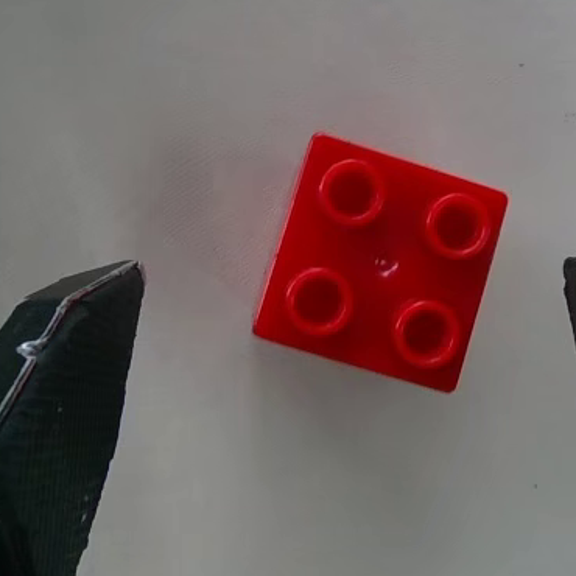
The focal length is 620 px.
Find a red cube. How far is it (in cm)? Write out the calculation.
Position in the image: (382, 260)
Edges: (282, 233), (483, 293)
Span in pixels = √((483 - 282)² + (293 - 233)²) = 210 px
Physical span ≈ 3.4 cm
Depth = focal length × physical span / span in pixels = 620 × 3.4 / 210 = 10.0 cm
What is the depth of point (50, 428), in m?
0.066
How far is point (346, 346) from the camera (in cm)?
9.8
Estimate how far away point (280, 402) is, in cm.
11.2
